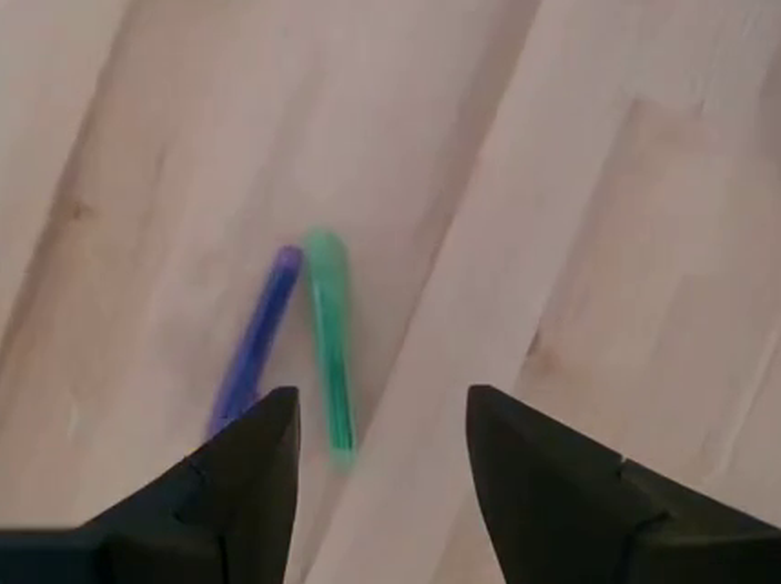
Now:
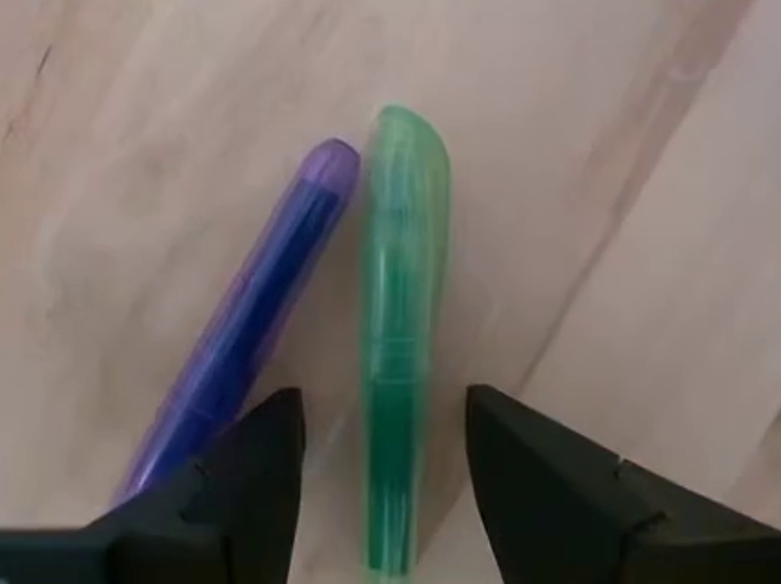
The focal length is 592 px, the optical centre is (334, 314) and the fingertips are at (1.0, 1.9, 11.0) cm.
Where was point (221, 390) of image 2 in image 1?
[250, 370]
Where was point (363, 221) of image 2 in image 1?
[307, 280]
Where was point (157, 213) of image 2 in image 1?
[208, 289]
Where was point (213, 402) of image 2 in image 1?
[245, 382]
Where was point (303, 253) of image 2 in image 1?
[279, 300]
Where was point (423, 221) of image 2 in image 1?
[335, 276]
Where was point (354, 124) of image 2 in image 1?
[297, 237]
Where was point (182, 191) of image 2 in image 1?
[219, 277]
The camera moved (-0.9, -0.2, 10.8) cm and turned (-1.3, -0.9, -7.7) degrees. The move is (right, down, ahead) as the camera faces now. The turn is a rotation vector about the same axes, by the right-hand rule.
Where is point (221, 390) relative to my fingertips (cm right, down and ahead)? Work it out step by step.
Same point in image 1: (250, 370)
Lens distortion: small
Corrected for the turn = (250, 370) rotated by (1.3, 0.9, 7.7) degrees = (254, 345)
Parallax in y = 345 − 390 = -45 px
Pixels from centre = 345 − 314 = 31 px
Depth = (focal length × move down − pixels from centre × move ahead) / parallax = (592 × (-0.2) − 31 × 10.8) / (-45) = (-118.4 − 334.8) / (-45) = -453.2 / (-45) = 10.1 cm
Right of the camera = (x − centre x) × depth / focal length = (221 − 334) × 10.1 / 592 = -1.9 cm
Down from the camera = (y − centre y) × depth / focal length = (390 − 314) × 10.1 / 592 = 1.3 cm
From the fingertips = (right, down, depth) − fingertips = (-1.9, 1.3, 10.1) − (1.0, 1.9, 11.0) = (-2.9, -0.6, -0.9) cm
Between the fingers? maybe
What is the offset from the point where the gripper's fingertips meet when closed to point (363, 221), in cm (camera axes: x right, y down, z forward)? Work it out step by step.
Same point in image 1: (307, 280)
Lens distortion: small
Corrected for the turn = (307, 280) rotated by (1.3, 0.9, 7.7) degrees = (322, 264)
Parallax in y = 264 − 221 = 43 px
Pixels from centre = 264 − 314 = -50 px
Depth = (focal length × move down − pixels from centre × move ahead) / parallax = (592 × (-0.2) − (-50) × 10.8) / 43 = (-118.4 − (-540)) / 43 = 421.6 / 43 = 9.8 cm
Right of the camera = (x − centre x) × depth / focal length = (363 − 334) × 9.8 / 592 = 0.5 cm
Down from the camera = (y − centre y) × depth / focal length = (221 − 314) × 9.8 / 592 = -1.5 cm
From the fingertips = (right, down, depth) − fingertips = (0.5, -1.5, 9.8) − (1.0, 1.9, 11.0) = (-0.5, -3.4, -1.2) cm
Between the fingers? no
